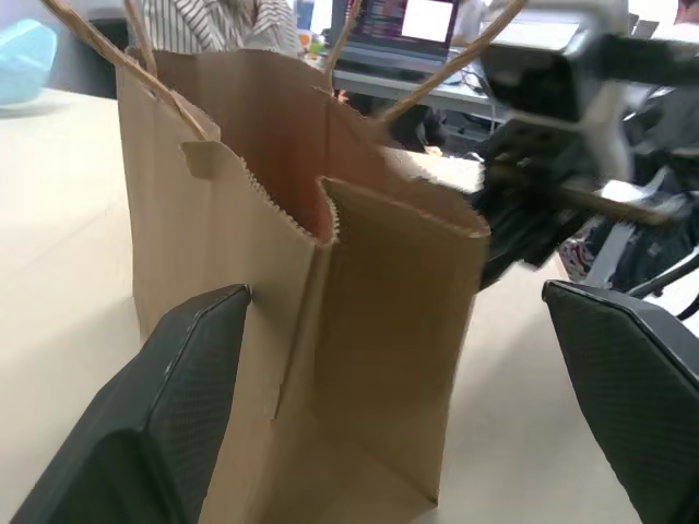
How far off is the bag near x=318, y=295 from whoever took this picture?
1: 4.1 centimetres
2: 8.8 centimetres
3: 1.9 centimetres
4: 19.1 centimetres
2: 8.8 centimetres
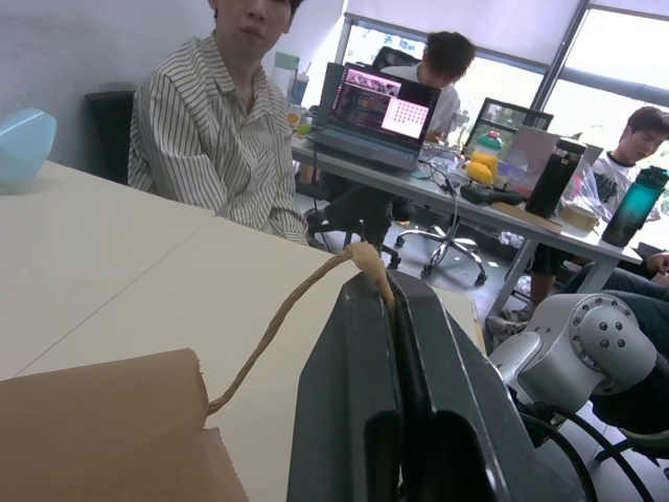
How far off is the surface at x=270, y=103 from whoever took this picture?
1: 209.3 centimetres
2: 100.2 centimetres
2: 100.2 centimetres
